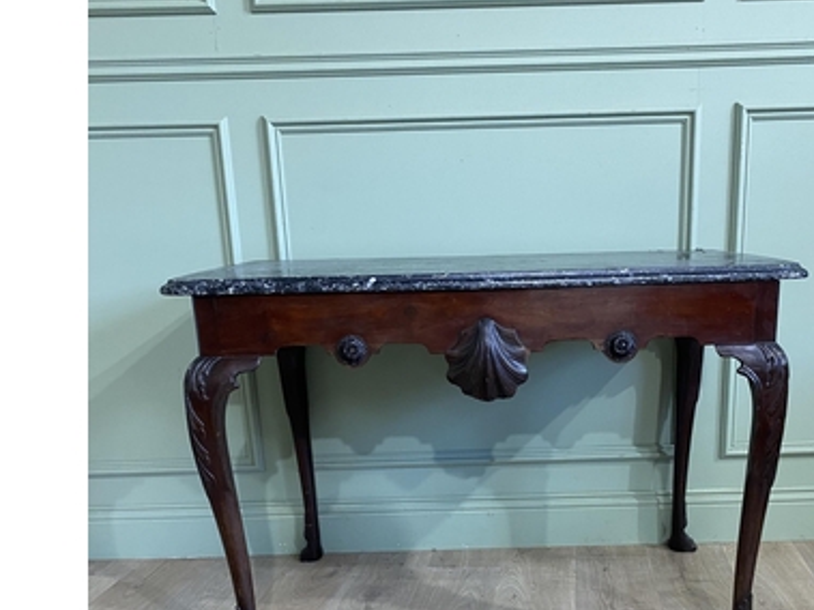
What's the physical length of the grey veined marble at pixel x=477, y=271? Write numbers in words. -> one hundred nineteen centimetres
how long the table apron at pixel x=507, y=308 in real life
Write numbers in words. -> one hundred ten centimetres
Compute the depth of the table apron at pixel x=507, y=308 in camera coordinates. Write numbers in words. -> two hundred twelve centimetres
